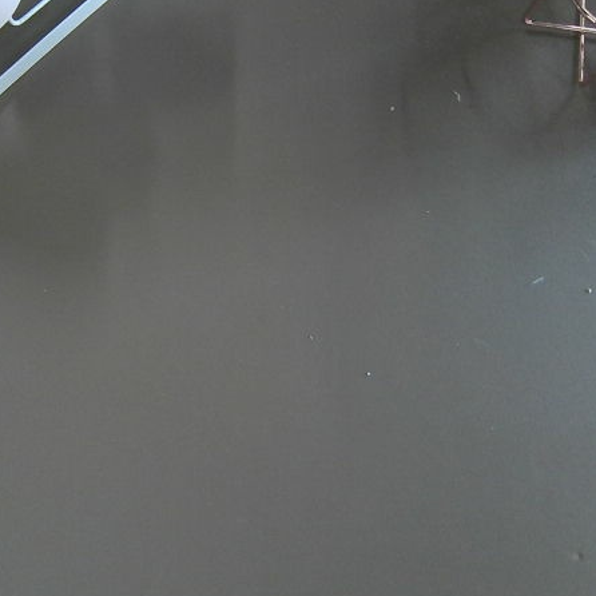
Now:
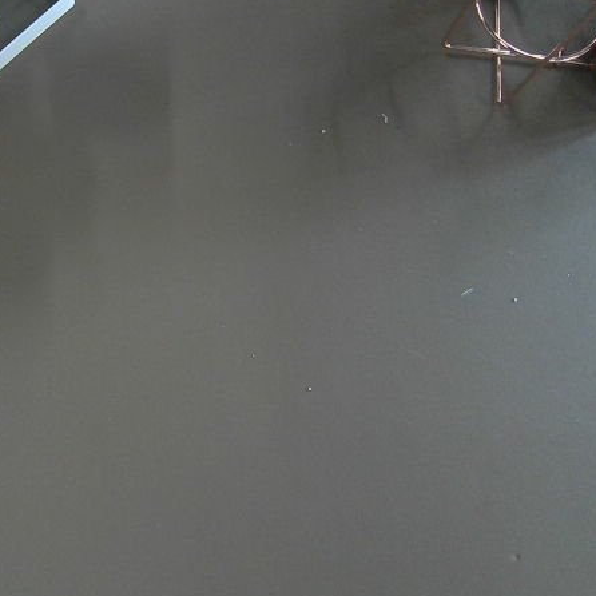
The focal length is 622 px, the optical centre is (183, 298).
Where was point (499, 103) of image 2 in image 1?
[580, 83]
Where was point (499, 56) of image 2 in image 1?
[582, 34]
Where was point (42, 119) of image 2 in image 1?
[103, 90]
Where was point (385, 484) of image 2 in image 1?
[443, 475]
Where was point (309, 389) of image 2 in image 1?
[367, 374]
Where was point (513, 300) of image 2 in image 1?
[587, 290]
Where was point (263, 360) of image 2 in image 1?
[321, 342]
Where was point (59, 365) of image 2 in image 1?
[114, 339]
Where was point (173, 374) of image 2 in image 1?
[228, 353]
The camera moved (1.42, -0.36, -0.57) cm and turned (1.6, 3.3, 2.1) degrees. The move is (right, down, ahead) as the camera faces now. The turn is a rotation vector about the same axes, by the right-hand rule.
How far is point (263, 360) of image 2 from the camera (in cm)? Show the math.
Same point in image 1: (321, 342)
Lens distortion: small
With the camera's turn undone = (321, 342) rotated by (-1.6, -3.3, -2.1) degrees = (286, 355)
Parallax in x = 286 - 263 = 23 px
Pixels from centre = 286 - 183 = 103 px
Depth = (focal length * move right - pixels from centre * move ahead) / parallax = (622 * 1.42 - 103 * (-0.57)) / 23 = (883.24 - (-58.71)) / 23 = 941.95 / 23 = 41.0 cm
